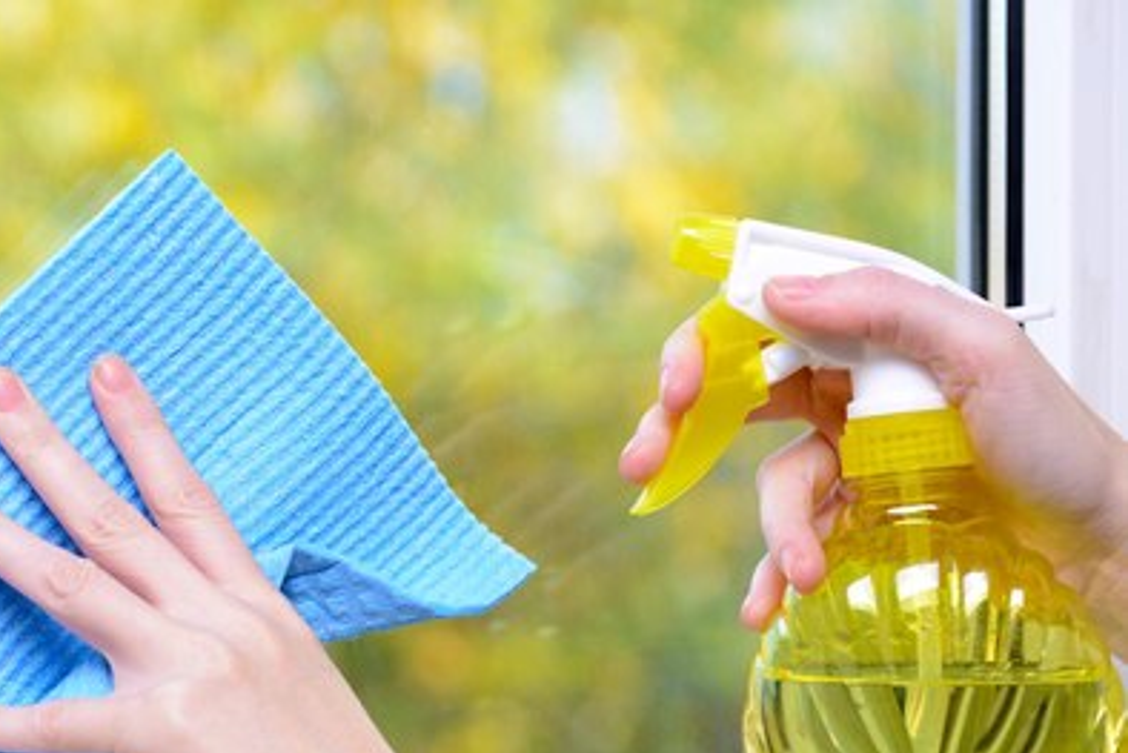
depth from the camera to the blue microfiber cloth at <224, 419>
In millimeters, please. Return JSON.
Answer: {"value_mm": 811}
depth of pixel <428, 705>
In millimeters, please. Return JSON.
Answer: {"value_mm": 978}
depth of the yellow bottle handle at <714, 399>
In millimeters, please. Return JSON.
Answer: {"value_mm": 884}
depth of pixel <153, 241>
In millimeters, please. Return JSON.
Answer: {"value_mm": 800}
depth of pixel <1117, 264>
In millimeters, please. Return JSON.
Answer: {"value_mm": 1039}
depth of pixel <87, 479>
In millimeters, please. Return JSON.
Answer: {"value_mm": 774}
